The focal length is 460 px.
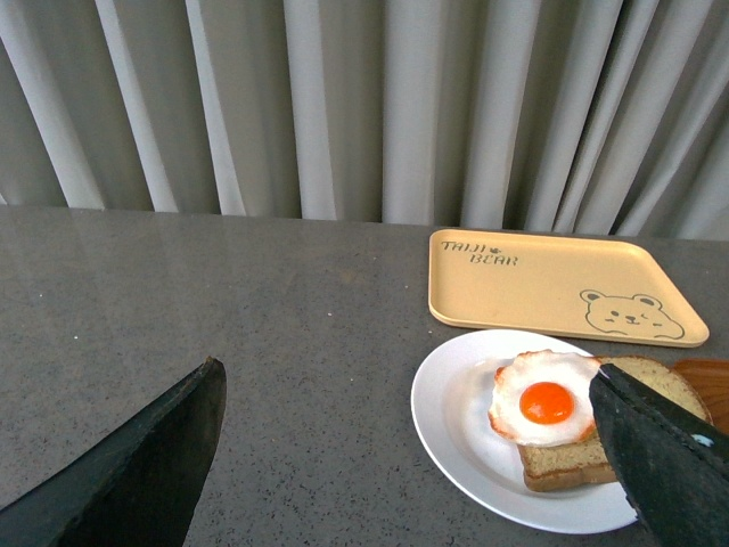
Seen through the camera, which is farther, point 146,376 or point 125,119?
point 125,119

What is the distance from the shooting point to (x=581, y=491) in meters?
0.33

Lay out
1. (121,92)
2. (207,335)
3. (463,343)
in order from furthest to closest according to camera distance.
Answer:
(121,92), (207,335), (463,343)

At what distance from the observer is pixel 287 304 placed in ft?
1.78

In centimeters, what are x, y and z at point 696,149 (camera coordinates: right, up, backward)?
(46.3, 18.0, -62.7)

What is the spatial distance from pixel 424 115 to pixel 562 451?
450mm

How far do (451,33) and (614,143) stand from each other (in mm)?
270

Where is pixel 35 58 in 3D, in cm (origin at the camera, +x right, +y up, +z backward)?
(-45.4, 30.5, -62.3)

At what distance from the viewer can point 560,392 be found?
360 millimetres

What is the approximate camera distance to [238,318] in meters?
0.52

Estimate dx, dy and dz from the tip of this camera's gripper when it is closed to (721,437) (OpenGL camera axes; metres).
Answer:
(0.051, -0.005, 0.027)

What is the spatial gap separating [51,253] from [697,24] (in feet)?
2.89

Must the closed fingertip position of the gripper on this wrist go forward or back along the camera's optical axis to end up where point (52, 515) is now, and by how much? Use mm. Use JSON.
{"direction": "back", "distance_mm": 44}

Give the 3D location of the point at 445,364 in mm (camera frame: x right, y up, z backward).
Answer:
(75, -78, -418)

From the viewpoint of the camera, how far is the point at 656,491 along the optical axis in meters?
0.08

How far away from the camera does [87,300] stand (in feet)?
1.81

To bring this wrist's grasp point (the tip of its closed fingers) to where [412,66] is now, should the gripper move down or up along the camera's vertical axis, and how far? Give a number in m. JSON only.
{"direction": "up", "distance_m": 0.293}

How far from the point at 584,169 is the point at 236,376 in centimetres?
54.1

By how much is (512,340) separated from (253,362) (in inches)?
10.10

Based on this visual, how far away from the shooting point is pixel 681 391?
329mm

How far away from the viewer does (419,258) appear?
0.64 meters

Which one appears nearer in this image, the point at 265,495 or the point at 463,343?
the point at 265,495

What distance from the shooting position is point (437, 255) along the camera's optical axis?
635 mm

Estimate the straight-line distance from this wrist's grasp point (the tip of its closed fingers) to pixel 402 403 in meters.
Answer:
0.32

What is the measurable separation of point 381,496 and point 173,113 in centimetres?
61.2

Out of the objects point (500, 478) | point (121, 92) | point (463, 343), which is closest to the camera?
point (500, 478)

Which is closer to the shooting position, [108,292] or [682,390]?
[682,390]
